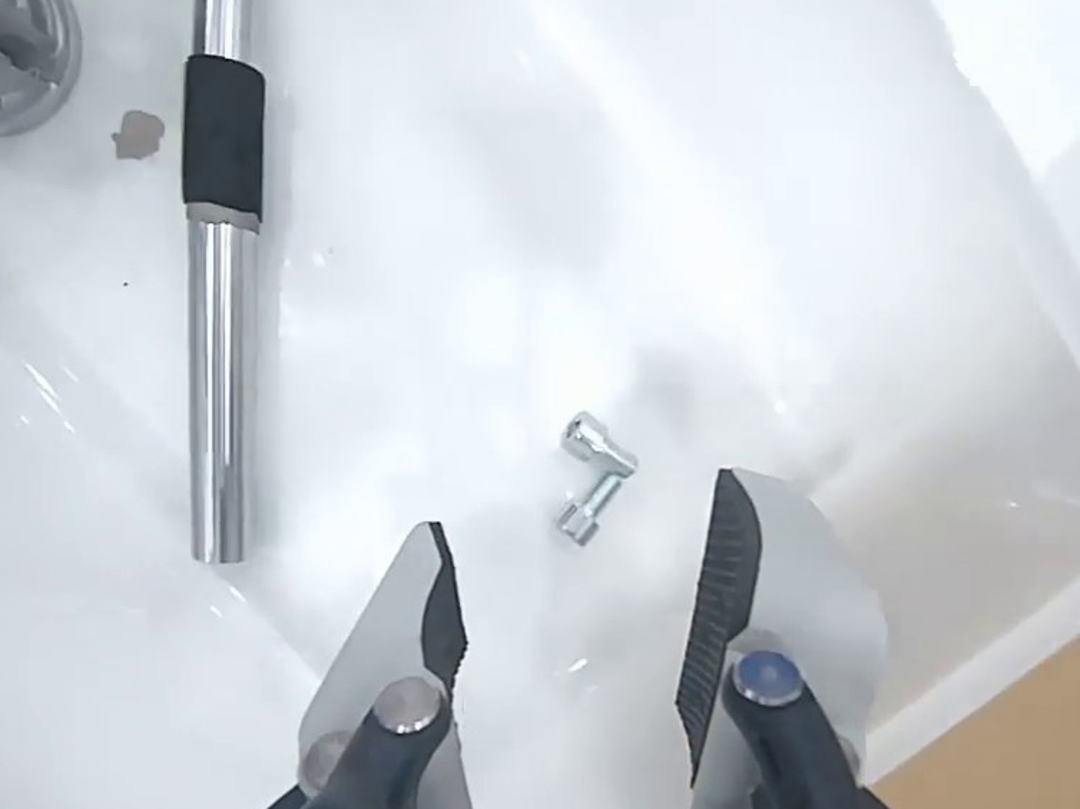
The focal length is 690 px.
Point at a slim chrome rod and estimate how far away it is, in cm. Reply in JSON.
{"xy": [221, 149], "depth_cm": 16.3}
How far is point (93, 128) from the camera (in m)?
0.173
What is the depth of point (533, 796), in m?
0.222
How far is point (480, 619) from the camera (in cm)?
21.0
